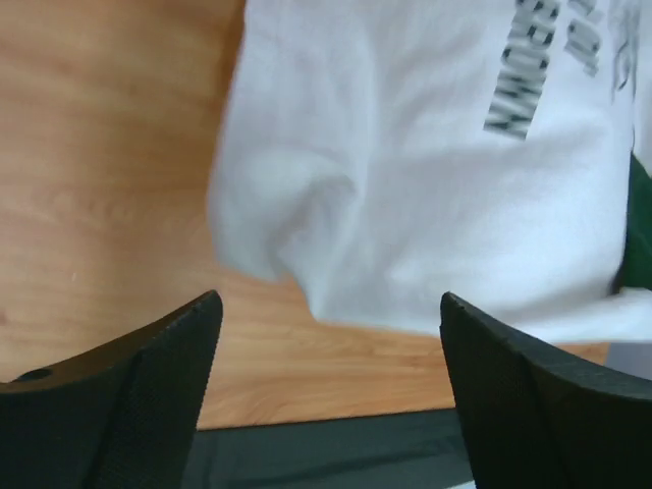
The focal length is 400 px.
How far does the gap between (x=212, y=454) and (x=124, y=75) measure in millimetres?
307

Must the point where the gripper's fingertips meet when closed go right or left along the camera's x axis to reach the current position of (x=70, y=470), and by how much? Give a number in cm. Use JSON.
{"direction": "left", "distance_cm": 4.3}

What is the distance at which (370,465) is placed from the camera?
448mm

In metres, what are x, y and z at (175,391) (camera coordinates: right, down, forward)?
(-0.042, 0.038, 0.105)

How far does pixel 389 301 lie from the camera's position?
0.754 feet

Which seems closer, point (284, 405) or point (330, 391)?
point (284, 405)

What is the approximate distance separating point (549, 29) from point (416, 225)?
157 millimetres

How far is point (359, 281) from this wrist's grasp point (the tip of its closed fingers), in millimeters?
85

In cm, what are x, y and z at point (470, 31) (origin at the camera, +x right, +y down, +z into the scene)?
(8.7, -13.7, 24.9)

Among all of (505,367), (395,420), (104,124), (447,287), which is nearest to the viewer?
(505,367)

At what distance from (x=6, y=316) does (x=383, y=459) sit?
1.295ft

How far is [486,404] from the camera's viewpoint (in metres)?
0.104

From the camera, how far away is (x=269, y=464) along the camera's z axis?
375 millimetres

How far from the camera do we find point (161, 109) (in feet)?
0.898

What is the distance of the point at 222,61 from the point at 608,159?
28.0cm

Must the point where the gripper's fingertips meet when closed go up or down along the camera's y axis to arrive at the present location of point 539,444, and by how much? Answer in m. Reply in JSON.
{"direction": "down", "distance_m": 0.018}

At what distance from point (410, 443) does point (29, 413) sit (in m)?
0.494

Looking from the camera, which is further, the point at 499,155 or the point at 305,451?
the point at 305,451

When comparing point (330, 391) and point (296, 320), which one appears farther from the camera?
point (330, 391)

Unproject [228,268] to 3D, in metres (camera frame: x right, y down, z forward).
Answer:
(-0.084, 0.017, 0.321)

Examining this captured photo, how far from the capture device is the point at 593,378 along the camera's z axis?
0.071 meters

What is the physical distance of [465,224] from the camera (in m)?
0.239

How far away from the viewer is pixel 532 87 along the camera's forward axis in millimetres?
252

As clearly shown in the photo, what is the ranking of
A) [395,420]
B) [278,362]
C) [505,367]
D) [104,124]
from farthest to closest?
[395,420], [278,362], [104,124], [505,367]

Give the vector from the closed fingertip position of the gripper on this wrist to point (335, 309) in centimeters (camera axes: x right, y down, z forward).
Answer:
(0.3, 1.5, 8.1)

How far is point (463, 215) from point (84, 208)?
244 millimetres

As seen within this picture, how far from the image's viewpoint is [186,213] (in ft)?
0.971
